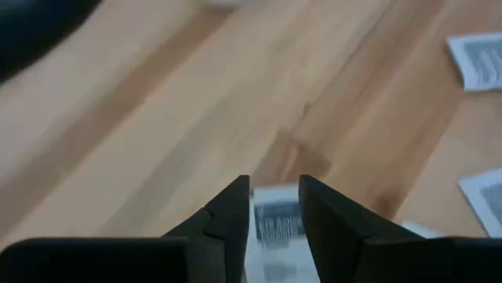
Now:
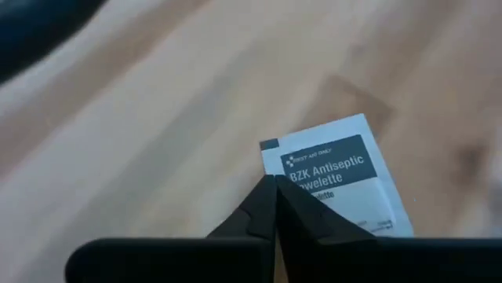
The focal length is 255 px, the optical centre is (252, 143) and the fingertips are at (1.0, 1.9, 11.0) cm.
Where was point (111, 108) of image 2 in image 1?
[110, 156]
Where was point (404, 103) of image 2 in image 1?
[339, 157]
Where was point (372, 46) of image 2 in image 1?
[320, 104]
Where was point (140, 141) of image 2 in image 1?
[131, 185]
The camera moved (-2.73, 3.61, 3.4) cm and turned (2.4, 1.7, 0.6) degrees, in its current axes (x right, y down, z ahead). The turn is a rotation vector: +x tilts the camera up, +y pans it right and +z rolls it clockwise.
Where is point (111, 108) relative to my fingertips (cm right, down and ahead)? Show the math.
Match in image 1: (110, 156)
Lens distortion: small
Corrected for the turn = (110, 156) rotated by (-2.4, -1.7, -0.6) degrees = (100, 169)
Shift in y = 169 − 108 = 61 px
Pixels from centre = 169 − 143 = 26 px
Depth = (focal length × move down − pixels from centre × move ahead) / shift = (255 × 3.61 − 26 × 3.4) / 61 = (920.55 − 88.4) / 61 = 832.15 / 61 = 13.6 cm
Right of the camera = (x − centre x) × depth / focal length = (111 − 252) × 13.6 / 255 = -7.5 cm
Down from the camera = (y − centre y) × depth / focal length = (108 − 143) × 13.6 / 255 = -1.9 cm
Offset = (right, down, depth) − fingertips = (-7.5, -1.9, 13.6) − (1.0, 1.9, 11.0) = (-8.5, -3.8, 2.6) cm
Between the fingers? no
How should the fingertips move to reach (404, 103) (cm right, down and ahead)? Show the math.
Match in image 1: (339, 157)
Lens distortion: small
Corrected for the turn = (339, 157) rotated by (-2.4, -1.7, -0.6) degrees = (331, 167)
Shift in x = 331 − 404 = -73 px
Pixels from centre = 331 − 252 = 79 px
Depth = (focal length × move right − pixels from centre × move ahead) / shift = (255 × (-2.73) − 79 × 3.4) / (-73) = (-696.15 − 268.6) / (-73) = -964.75 / (-73) = 13.2 cm
Right of the camera = (x − centre x) × depth / focal length = (404 − 252) × 13.2 / 255 = 7.9 cm
Down from the camera = (y − centre y) × depth / focal length = (103 − 143) × 13.2 / 255 = -2.1 cm
Offset = (right, down, depth) − fingertips = (7.9, -2.1, 13.2) − (1.0, 1.9, 11.0) = (6.9, -4.0, 2.2) cm
Between the fingers? no
